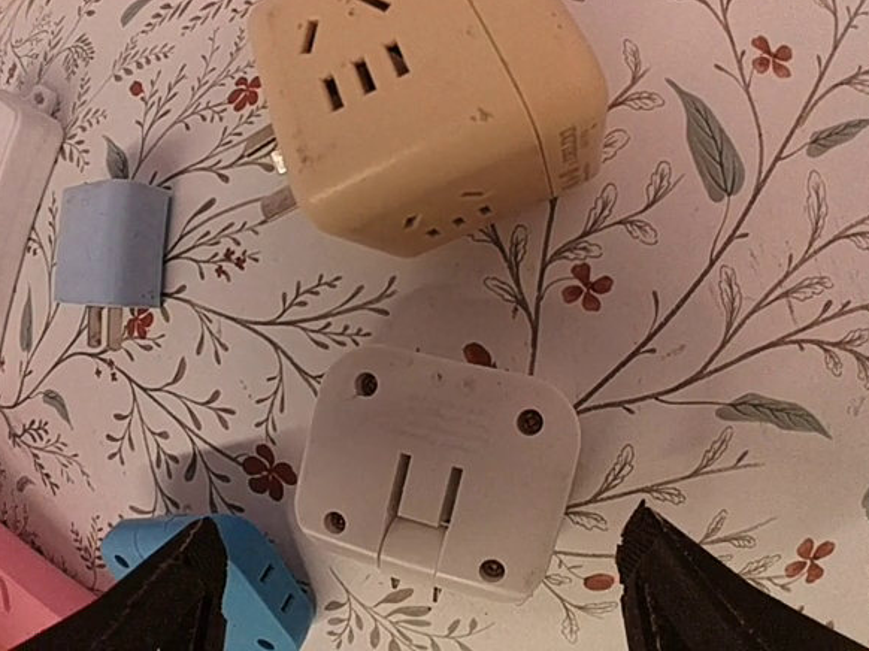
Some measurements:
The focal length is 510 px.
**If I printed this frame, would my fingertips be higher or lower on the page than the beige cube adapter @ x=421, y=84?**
lower

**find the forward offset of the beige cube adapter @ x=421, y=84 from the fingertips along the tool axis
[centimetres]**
2.3 cm

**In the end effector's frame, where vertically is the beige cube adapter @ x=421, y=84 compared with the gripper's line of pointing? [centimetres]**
up 8.4 cm

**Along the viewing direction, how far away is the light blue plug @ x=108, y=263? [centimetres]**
14.2 cm

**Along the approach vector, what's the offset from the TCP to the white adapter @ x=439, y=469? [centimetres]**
2.2 cm

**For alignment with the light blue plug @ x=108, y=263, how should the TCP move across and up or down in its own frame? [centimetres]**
left 9.9 cm and up 3.4 cm

